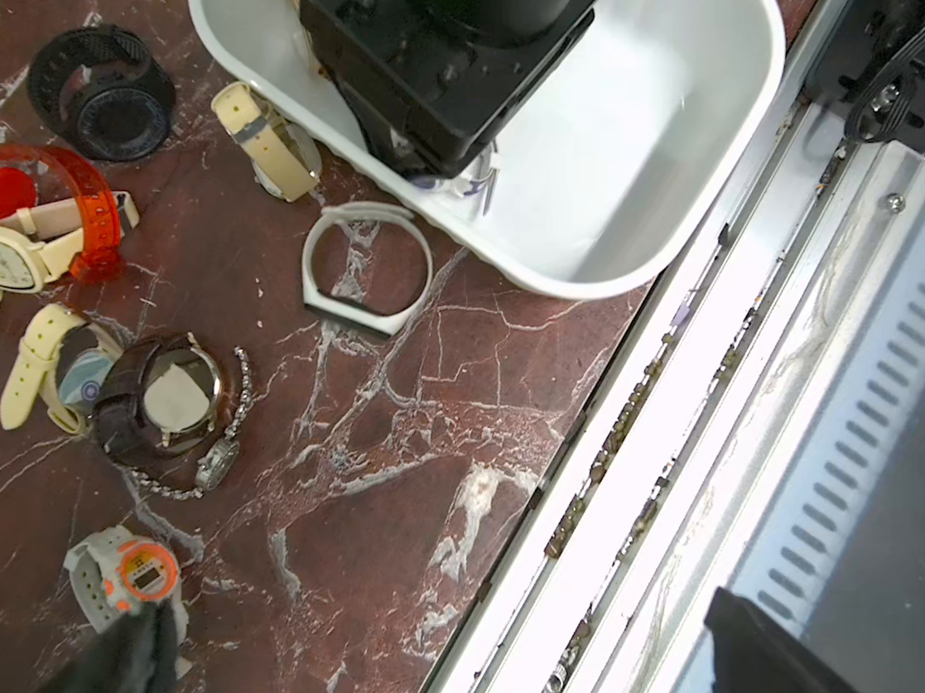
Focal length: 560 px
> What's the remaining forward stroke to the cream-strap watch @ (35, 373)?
Estimated 13.3 centimeters.
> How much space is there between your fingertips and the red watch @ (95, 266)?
About 25.3 centimeters from the red watch @ (95, 266).
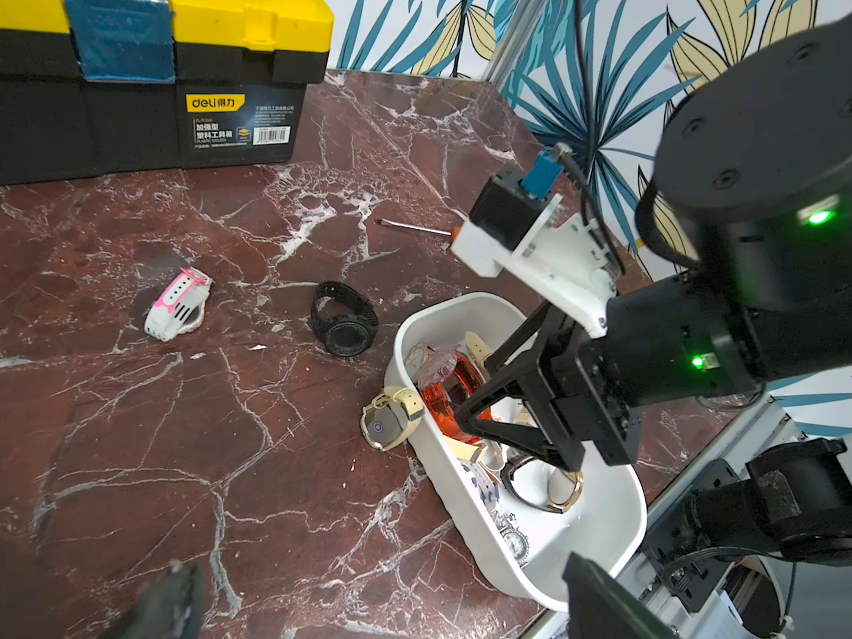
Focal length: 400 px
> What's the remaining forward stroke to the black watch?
Estimated 26.5 centimeters.
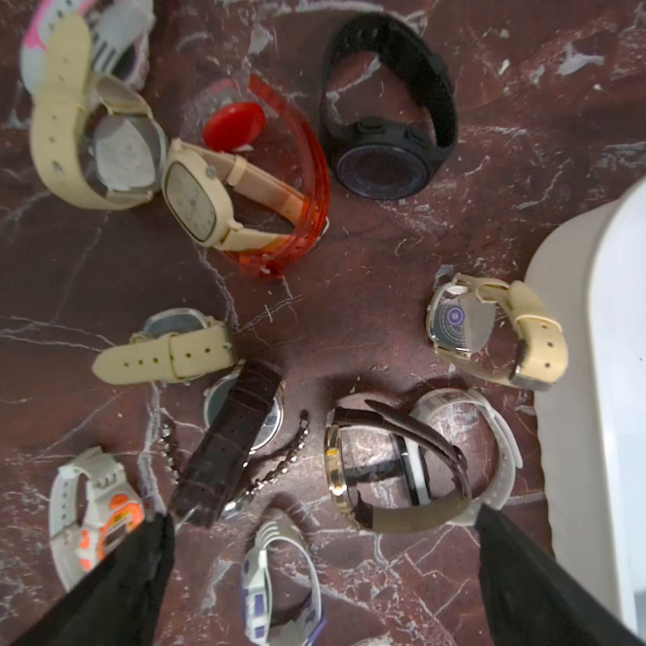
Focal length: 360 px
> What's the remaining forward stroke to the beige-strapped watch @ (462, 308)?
Estimated 10.8 centimeters.
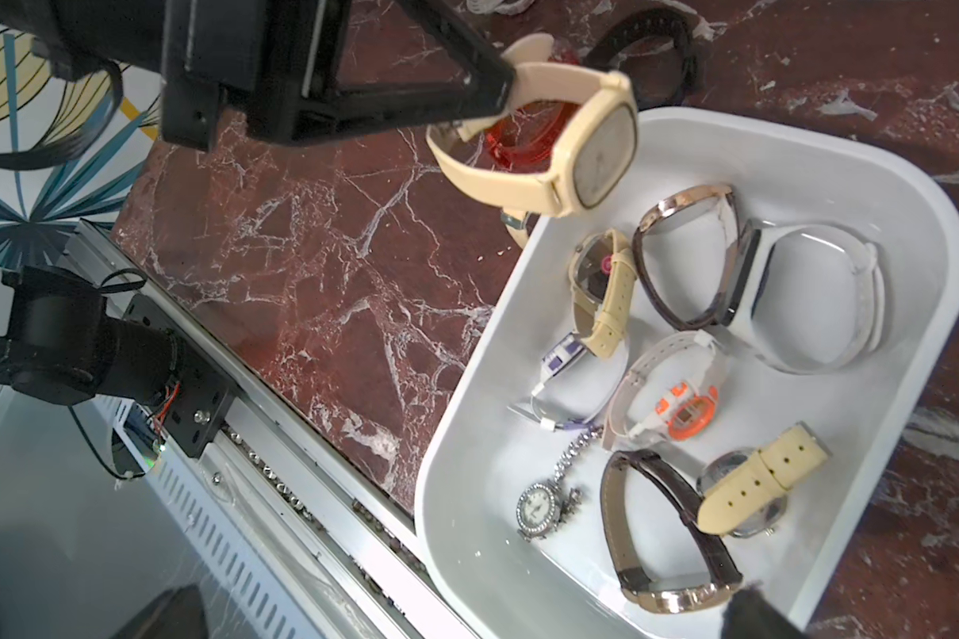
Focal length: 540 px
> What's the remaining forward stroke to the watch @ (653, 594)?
Estimated 9.9 centimeters.
